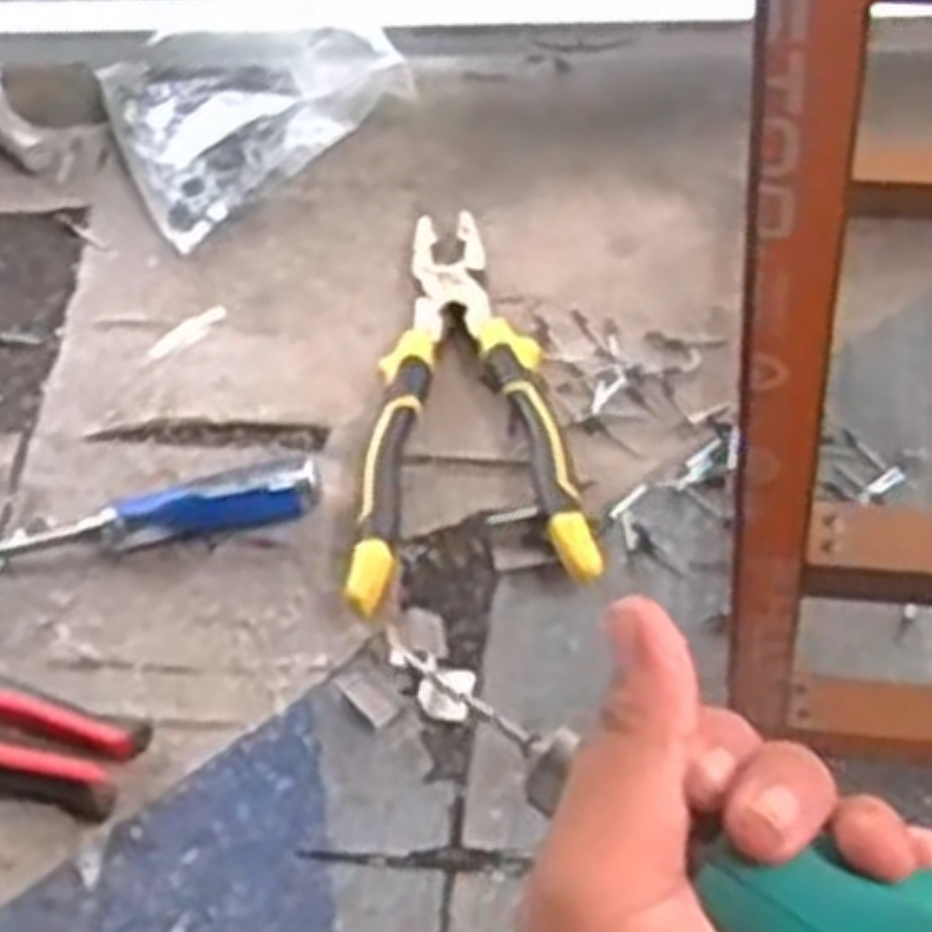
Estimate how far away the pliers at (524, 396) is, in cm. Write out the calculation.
Edge pixels: (466, 214), (362, 619)
True size across the view ≈ 20.9 cm
Size in pixels = √((466 - 362)² + (619 - 214)²) = 418 px
Focal length ≈ 1610 px
Distance = focal length · true size / size in pixels = 1610 · 20.9 / 418 = 80.5 cm
